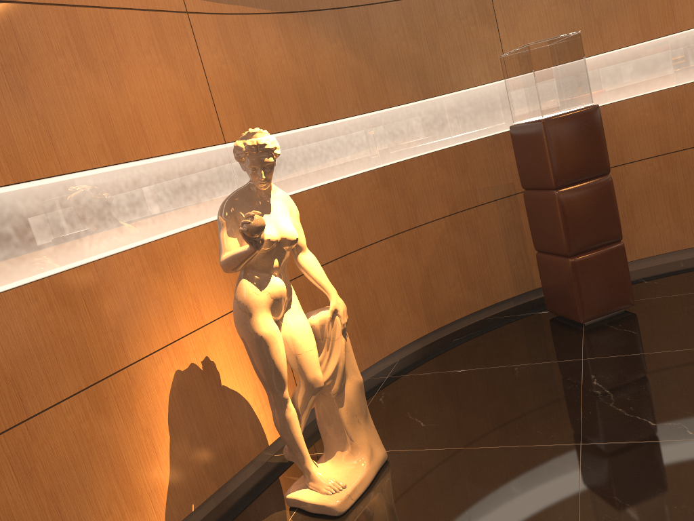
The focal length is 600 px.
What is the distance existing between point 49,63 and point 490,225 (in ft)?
11.2

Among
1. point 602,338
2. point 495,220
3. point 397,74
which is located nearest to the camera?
point 602,338

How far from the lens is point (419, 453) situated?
321cm

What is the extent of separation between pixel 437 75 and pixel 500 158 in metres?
0.85

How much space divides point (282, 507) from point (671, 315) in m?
2.88

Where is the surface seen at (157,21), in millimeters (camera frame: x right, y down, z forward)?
(-1007, -1270, 3194)

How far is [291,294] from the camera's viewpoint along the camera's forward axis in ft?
9.63

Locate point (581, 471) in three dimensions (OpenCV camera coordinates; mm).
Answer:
(1051, 947, 2697)

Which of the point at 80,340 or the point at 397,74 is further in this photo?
the point at 397,74

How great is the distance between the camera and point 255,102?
12.3 feet

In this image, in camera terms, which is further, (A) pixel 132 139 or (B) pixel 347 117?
(B) pixel 347 117

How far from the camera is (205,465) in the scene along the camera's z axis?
3.12 meters

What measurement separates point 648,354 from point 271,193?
8.15 feet

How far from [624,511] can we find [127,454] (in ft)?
7.03

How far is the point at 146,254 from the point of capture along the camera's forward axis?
9.75 feet

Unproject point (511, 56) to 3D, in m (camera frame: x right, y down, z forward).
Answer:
(1.15, -1.42, 4.20)

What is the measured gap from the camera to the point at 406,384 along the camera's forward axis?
412 centimetres

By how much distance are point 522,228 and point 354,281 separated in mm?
1638

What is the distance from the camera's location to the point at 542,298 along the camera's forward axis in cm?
516

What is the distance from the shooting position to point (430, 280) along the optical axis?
4.71m

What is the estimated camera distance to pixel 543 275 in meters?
4.58

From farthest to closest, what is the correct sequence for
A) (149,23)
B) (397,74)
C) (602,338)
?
(397,74) > (602,338) > (149,23)

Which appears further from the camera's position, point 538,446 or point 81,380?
point 538,446
